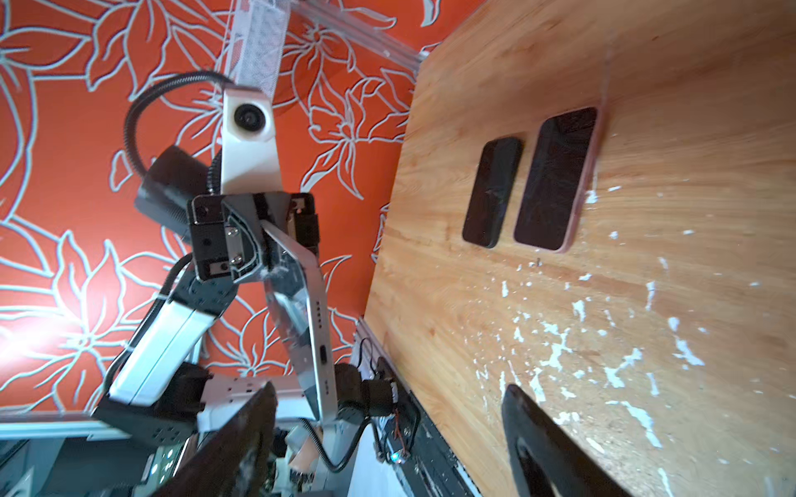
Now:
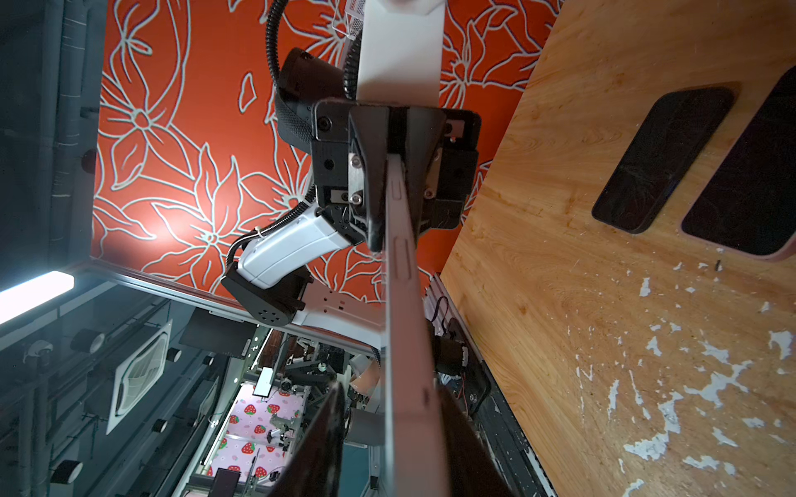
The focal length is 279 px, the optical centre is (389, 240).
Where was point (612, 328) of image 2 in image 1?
[492, 328]
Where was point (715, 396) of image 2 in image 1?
[557, 362]
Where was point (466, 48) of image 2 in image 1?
[348, 112]
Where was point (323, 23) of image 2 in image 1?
[204, 98]
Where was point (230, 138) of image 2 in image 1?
[101, 220]
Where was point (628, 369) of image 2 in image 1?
[507, 360]
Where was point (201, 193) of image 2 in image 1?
[64, 290]
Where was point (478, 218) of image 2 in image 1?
[386, 255]
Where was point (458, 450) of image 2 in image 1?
on the gripper
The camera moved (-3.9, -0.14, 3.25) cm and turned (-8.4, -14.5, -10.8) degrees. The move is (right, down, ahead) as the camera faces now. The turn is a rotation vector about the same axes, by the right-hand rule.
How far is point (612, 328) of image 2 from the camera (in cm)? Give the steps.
Match in image 1: (492, 328)
Lens distortion: small
Without the rotation = (492, 328) rotated by (8.4, 14.5, 10.8) degrees = (558, 319)
Shift in x = 558 − 612 = -54 px
Pixels from centre = 558 − 389 = 169 px
Depth = (focal length × move right − pixels from centre × move ahead) / shift = (279 × (-3.9) − 169 × 3.25) / (-54) = (-1088.1 − 549.25) / (-54) = -1637.35 / (-54) = 30.3 cm
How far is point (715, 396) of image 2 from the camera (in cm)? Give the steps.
Match in image 1: (557, 362)
Lens distortion: small, but non-square pixels can throw off triangulation
Estimated depth ≈ 22.0 cm
